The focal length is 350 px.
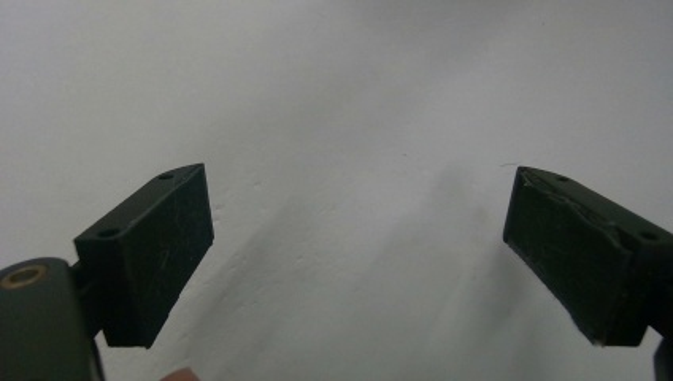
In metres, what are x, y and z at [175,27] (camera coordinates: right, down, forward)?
(-0.078, -0.079, 0.166)

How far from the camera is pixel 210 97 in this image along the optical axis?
149 mm

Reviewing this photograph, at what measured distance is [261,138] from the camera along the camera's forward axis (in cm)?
13.9

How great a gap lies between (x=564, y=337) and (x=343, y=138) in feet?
0.328

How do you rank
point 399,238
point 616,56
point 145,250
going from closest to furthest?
point 145,250 < point 399,238 < point 616,56

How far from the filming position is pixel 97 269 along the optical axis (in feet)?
0.208

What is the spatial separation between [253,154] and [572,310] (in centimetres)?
11.2

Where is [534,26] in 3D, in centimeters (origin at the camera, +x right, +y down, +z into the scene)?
(9.0, -7.5, 15.6)

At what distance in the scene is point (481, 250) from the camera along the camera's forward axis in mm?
118

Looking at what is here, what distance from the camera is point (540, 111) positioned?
0.453ft

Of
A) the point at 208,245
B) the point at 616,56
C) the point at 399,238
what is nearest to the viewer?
the point at 208,245

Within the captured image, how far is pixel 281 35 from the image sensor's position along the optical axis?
16.0cm

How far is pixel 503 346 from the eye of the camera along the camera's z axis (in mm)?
106

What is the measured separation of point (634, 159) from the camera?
12.8cm

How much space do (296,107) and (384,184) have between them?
50 millimetres

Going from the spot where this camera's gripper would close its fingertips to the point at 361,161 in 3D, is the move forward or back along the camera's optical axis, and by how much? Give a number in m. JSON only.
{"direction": "forward", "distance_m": 0.021}

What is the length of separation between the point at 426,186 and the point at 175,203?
0.086m

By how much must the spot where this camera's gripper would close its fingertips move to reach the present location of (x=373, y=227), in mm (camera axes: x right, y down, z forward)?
(3, 11, 11)

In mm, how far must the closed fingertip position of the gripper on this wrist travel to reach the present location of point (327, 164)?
28

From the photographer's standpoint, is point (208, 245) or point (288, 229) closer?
point (208, 245)

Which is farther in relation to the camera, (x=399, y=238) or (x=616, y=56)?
(x=616, y=56)

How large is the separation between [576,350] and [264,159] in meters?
0.123

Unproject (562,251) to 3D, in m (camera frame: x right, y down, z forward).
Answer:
(0.050, 0.013, 0.075)

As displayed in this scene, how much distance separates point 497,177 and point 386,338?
7.1 cm

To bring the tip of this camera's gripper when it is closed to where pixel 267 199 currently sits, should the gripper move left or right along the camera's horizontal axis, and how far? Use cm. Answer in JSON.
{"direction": "left", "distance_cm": 3.6}

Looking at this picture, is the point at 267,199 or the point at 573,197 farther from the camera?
the point at 267,199

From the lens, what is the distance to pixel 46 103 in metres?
0.152
